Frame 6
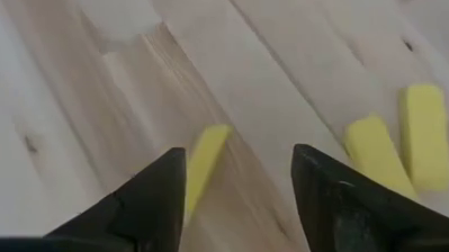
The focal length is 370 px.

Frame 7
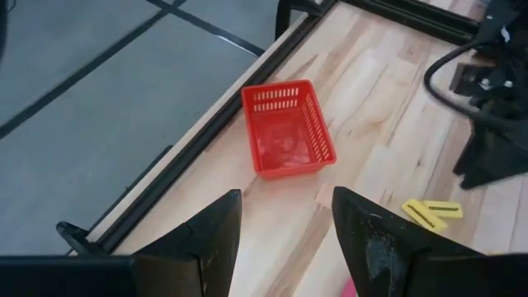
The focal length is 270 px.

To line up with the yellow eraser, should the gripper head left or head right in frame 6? right
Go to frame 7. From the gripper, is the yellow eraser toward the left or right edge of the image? right
